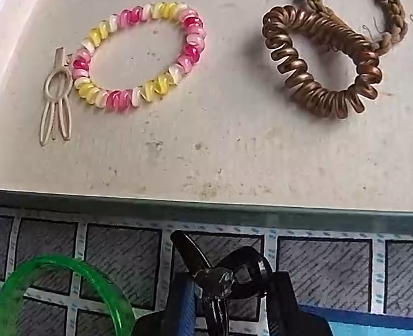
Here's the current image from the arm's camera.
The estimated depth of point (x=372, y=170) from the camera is 141 millimetres.
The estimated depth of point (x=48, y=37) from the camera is 219 millimetres.
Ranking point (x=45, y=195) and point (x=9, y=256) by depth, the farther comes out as point (x=9, y=256).
